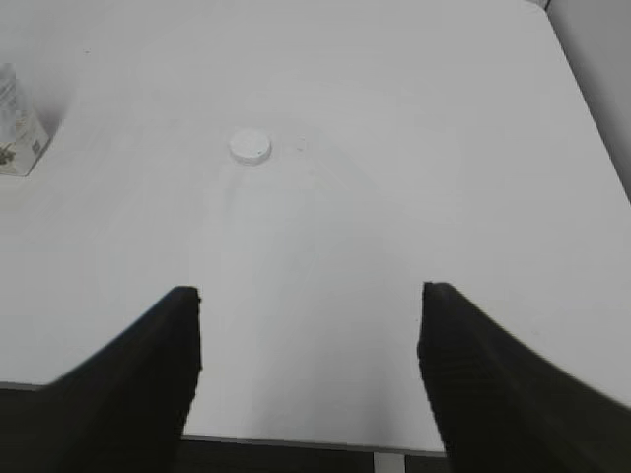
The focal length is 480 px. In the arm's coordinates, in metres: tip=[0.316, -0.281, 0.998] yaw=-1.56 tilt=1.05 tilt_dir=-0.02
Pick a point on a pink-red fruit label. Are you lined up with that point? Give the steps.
Pink-red fruit label: pixel (18, 133)
Where the gripper would land if lowered straight down: (284, 472)
Error right in the picture ≈ -0.233 m
Error up in the picture ≈ 0.257 m
Picture right, in the arm's axes = (cos(yaw), sin(yaw)) = (cos(-1.56), sin(-1.56)) = (0.011, -1.000)
Picture up, in the arm's axes = (-sin(yaw), cos(yaw)) = (1.000, 0.011)
Move = error right × picture right + error up × picture up = -0.233 × (0.011, -1.000) + 0.257 × (1.000, 0.011) = (0.254, 0.236) m
New position = tip + move = (0.316, -0.281) + (0.254, 0.236) = (0.570, -0.045) m
Distance to move = √(0.254² + 0.236²) = 0.347 m
Lined up (within 0.02 m)? 0.347 ≥ 0.02, so no
